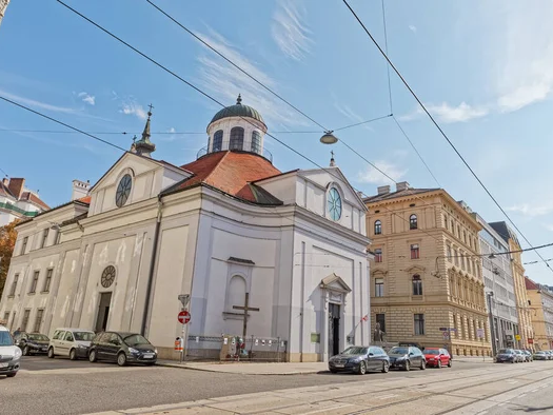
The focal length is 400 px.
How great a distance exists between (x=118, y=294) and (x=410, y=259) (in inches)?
1232

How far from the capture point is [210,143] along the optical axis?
3543 cm

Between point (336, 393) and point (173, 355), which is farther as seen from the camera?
point (173, 355)

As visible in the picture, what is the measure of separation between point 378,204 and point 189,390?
133 feet

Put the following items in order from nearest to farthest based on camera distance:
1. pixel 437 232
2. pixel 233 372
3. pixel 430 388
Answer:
pixel 430 388 < pixel 233 372 < pixel 437 232

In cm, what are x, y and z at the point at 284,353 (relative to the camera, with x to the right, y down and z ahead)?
(47, 810, 2239)

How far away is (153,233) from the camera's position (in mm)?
24171

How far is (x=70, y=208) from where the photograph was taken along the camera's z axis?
3454 centimetres

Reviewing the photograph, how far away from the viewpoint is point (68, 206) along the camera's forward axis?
34.6 m

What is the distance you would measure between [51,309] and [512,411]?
3106 cm

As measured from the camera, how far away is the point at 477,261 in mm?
54114

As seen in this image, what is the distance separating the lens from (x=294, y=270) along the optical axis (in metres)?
23.8

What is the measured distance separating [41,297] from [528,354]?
175 ft

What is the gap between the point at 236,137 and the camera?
3404 cm

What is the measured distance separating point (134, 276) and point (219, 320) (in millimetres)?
6107

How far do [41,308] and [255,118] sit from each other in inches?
904

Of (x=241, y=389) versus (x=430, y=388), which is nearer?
(x=241, y=389)

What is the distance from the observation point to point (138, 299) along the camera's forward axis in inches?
906

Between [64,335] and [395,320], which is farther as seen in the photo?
[395,320]

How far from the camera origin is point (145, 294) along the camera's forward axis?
74.9 ft

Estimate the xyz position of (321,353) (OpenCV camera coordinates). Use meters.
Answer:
(2.77, 8.92, 24.63)

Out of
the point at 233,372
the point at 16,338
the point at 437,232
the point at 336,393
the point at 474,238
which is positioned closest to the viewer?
the point at 336,393

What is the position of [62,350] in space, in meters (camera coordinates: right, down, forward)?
(-10.79, 7.20, 20.37)
